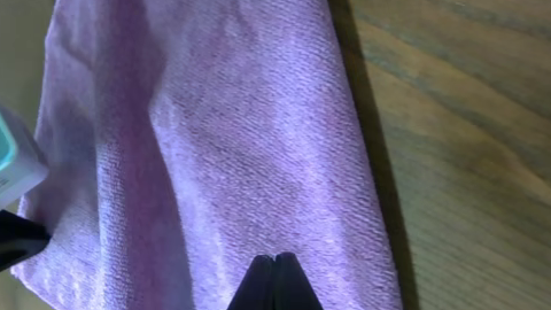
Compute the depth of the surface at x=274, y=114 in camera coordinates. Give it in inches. Approx. 6.6 in.
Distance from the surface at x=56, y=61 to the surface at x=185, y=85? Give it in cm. Approx. 9.9 cm.
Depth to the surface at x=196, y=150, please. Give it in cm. Approx. 18.4 cm.
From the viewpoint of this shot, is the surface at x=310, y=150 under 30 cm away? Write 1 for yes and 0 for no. 1
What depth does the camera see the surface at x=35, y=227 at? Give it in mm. Approx. 233 mm.
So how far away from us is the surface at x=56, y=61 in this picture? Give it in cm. Approx. 22.5 cm.
